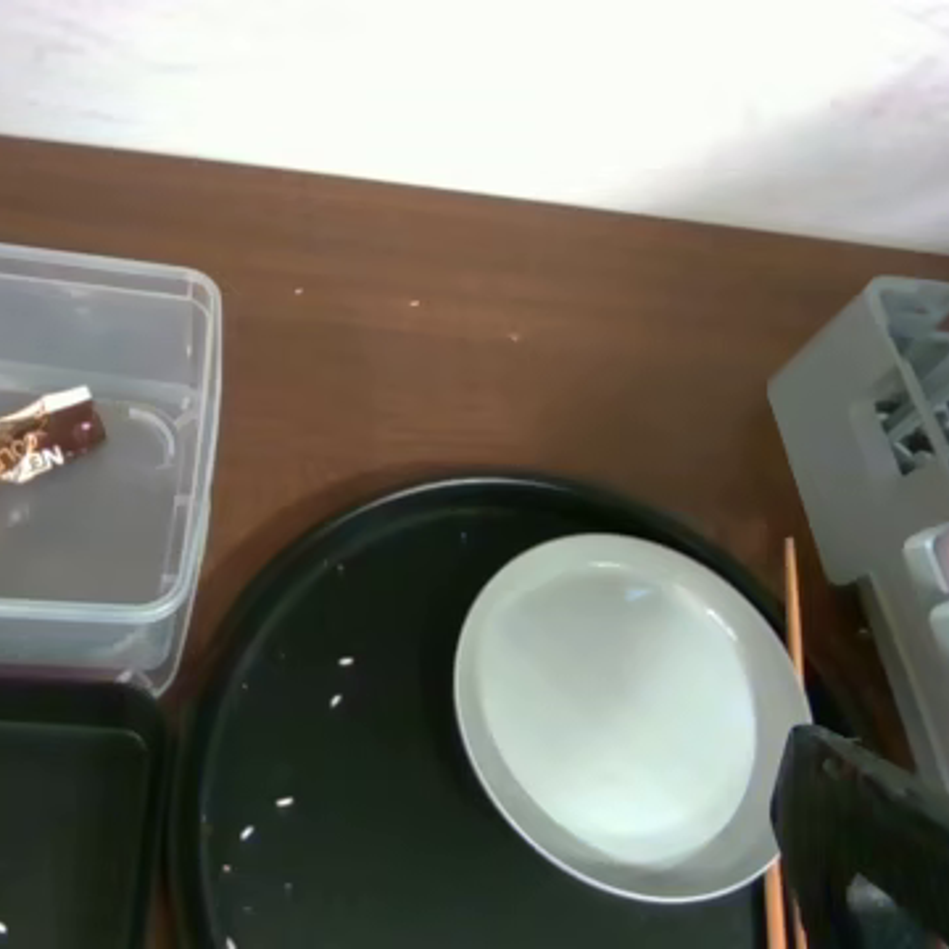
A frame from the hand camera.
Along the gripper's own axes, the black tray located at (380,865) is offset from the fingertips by 0.006 m to the right, 0.259 m down and 0.201 m forward.
